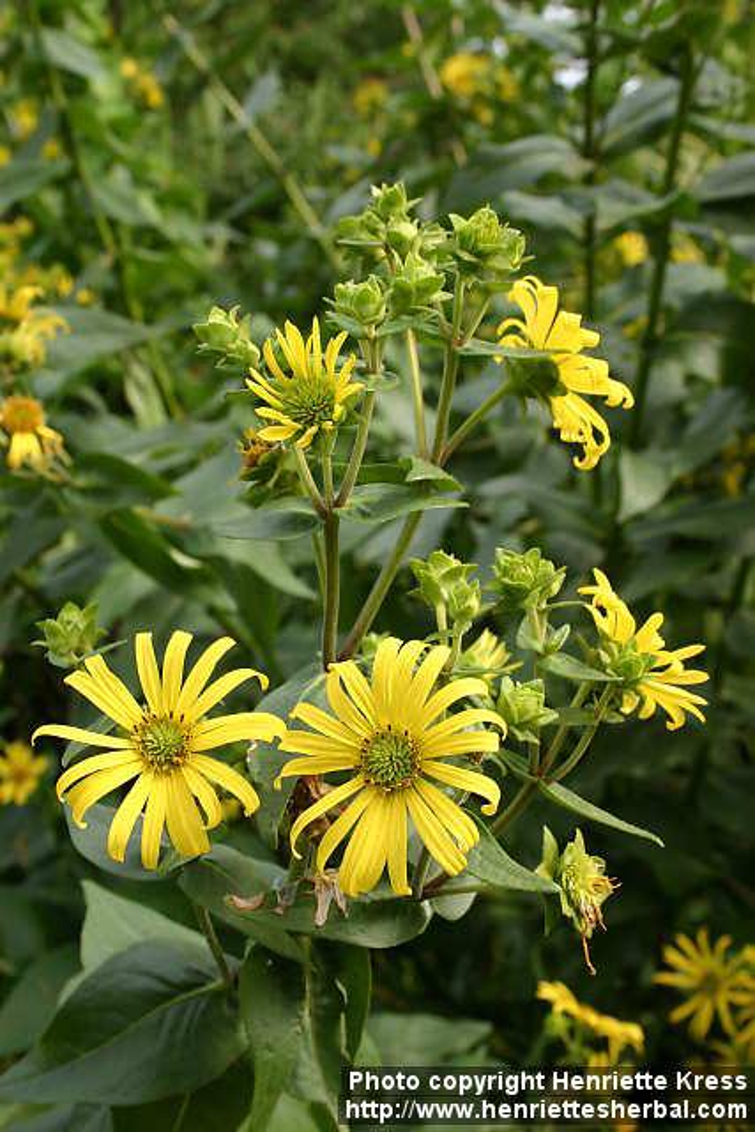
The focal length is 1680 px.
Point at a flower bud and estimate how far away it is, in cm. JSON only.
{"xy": [487, 243], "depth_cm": 51.6}
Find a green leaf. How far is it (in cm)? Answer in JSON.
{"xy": [301, 913], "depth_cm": 51.1}
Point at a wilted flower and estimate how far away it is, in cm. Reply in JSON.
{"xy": [566, 367], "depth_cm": 53.5}
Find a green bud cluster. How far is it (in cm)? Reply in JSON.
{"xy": [448, 586], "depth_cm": 51.5}
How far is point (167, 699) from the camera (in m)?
0.498
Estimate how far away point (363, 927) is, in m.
0.513
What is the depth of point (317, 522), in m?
0.533
